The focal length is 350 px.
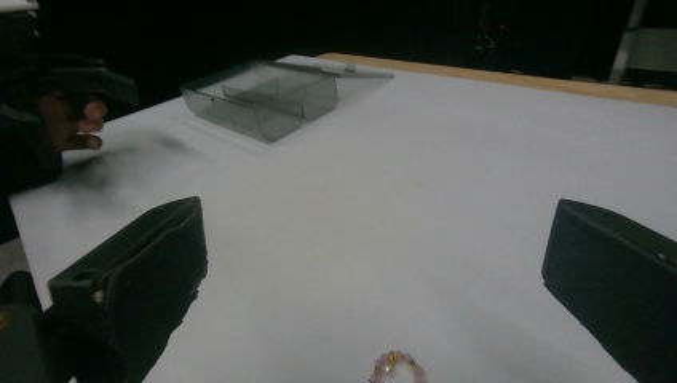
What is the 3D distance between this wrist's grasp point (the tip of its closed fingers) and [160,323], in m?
0.07

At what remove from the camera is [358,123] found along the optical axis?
40.5 centimetres

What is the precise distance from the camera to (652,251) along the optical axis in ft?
0.20

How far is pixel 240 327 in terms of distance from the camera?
7.86 inches

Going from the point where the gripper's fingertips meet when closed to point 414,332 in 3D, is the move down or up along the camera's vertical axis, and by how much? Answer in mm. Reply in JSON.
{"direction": "down", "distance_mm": 69}

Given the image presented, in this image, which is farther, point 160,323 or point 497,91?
point 497,91

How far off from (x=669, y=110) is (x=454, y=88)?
0.22 meters

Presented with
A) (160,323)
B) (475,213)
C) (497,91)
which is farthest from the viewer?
(497,91)

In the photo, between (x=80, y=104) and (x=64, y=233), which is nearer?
(x=64, y=233)

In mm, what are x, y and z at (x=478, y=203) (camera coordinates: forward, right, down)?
(262, 106, 9)

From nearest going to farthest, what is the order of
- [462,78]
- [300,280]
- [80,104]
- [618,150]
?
[300,280], [618,150], [80,104], [462,78]

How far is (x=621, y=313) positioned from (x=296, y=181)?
0.27 meters

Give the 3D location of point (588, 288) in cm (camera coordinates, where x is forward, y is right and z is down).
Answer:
(7.3, 5.3, 2.0)

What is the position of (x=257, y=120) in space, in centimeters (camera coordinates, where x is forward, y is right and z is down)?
(36.9, -8.5, -7.5)

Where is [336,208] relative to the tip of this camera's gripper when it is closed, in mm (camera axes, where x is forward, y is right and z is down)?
(167, -10, 7)

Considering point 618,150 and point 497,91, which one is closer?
point 618,150

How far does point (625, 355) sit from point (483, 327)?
0.12 meters

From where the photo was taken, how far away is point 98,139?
39.0cm

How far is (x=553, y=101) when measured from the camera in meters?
0.39

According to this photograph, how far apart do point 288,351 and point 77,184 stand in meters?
0.33

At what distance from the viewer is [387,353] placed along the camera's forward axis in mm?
176

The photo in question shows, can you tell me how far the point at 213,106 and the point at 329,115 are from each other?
0.471ft

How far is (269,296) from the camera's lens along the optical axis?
0.709ft

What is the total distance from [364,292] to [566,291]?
0.14m

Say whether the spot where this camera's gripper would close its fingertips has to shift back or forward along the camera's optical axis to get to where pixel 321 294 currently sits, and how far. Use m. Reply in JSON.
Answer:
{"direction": "forward", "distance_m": 0.099}

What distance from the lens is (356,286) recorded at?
0.21m

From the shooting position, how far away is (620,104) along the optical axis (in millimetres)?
361
